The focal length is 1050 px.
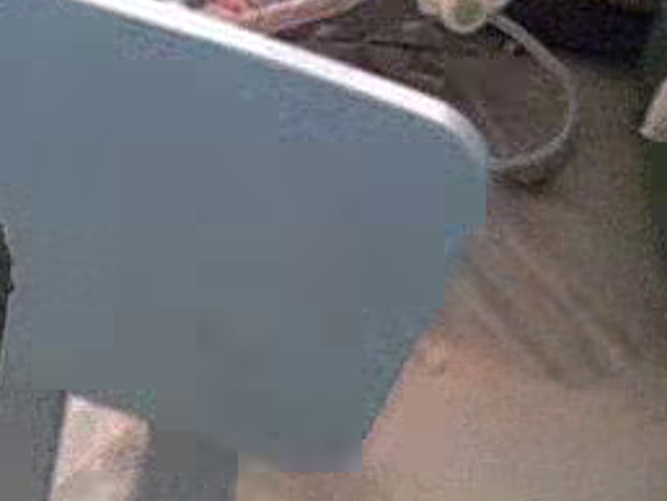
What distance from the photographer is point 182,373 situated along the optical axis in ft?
1.527

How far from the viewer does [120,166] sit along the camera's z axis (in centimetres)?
42.9

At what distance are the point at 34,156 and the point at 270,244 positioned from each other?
0.346ft

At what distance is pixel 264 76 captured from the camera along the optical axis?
0.406 meters

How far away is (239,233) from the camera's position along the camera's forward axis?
43.3 centimetres

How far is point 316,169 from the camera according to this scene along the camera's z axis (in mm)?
417

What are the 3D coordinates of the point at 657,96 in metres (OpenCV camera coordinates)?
(0.381, -0.182, 1.248)

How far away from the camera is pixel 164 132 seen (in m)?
0.421

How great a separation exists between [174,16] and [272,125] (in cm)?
6.0

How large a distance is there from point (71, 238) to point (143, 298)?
0.040 m

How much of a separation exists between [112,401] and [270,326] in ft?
0.288

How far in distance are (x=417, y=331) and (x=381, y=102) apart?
0.320 ft

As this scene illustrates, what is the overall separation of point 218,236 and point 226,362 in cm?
6.0

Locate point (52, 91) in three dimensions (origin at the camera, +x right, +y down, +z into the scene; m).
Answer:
(-0.115, -0.065, 0.421)

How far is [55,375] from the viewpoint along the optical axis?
1.569 ft

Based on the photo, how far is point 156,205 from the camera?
0.434 metres

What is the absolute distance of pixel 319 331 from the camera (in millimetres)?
446

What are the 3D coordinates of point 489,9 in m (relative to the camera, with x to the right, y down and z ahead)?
(0.192, -0.300, 1.295)
